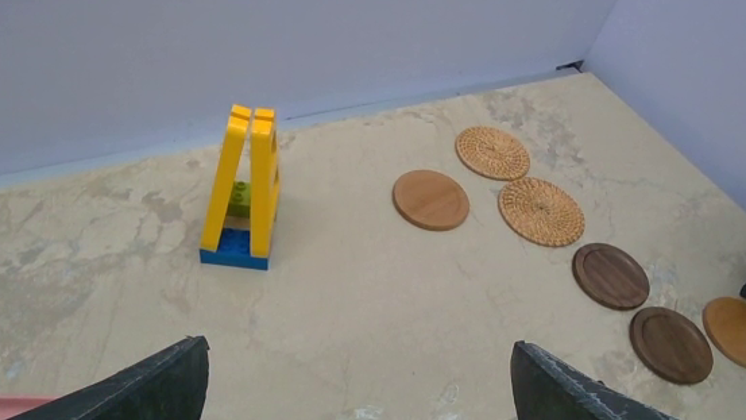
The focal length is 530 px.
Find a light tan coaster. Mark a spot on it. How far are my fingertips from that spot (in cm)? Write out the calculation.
Where the fingertips would meet: at (358, 354), depth ≈ 14.8 cm
Light tan coaster: at (431, 201), depth ≈ 60.6 cm
Ahead = object depth - fingertip depth = 60.6 - 14.8 = 45.8 cm
Right of the fingertips ≈ 5.8 cm
Down from the fingertips ≈ -10.0 cm
Distance = √(ahead² + right² + down²) = √(45.8² + 5.8² + (-10.0)²) = 47.2 cm
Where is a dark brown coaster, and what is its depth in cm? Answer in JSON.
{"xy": [668, 340], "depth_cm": 54.9}
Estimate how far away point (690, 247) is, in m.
0.65
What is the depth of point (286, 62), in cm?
61.1
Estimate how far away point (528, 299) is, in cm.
55.4
